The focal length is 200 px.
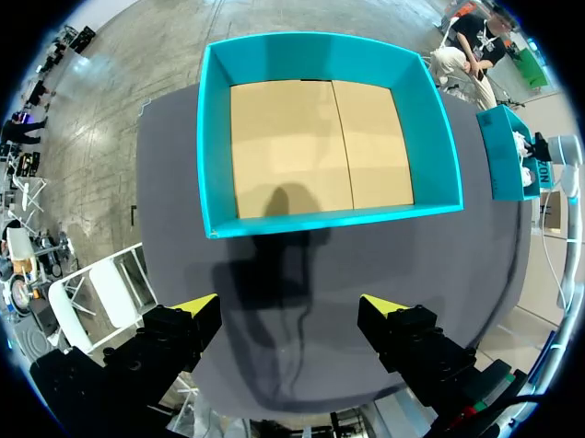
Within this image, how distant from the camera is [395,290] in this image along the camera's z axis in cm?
36.9

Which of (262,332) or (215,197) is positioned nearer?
(215,197)

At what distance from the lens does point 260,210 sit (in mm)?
339

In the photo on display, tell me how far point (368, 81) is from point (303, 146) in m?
0.224

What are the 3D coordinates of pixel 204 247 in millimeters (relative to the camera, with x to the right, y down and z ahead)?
(-168, 55, 342)

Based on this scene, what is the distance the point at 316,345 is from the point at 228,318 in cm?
20.1

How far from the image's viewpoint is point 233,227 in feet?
0.706

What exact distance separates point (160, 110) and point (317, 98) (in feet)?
1.156

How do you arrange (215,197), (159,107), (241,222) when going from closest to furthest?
(215,197) < (241,222) < (159,107)

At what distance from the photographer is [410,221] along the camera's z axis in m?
0.362

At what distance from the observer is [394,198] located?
0.353 meters

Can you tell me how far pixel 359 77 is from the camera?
12.34 inches

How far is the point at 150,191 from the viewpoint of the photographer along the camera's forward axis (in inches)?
13.04

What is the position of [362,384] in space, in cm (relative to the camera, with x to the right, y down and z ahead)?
(20.6, 47.8, 38.5)

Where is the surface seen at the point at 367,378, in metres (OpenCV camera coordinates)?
(0.215, 0.452, 0.384)

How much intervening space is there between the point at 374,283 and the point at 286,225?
0.883 ft

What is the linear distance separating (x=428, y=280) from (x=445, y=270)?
65 millimetres

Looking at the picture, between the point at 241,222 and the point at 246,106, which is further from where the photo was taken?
the point at 246,106

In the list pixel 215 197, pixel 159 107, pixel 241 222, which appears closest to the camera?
pixel 215 197

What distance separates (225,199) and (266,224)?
88mm

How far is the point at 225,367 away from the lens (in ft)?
1.182

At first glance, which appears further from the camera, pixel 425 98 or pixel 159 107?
pixel 159 107

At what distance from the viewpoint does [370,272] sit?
1.190 ft
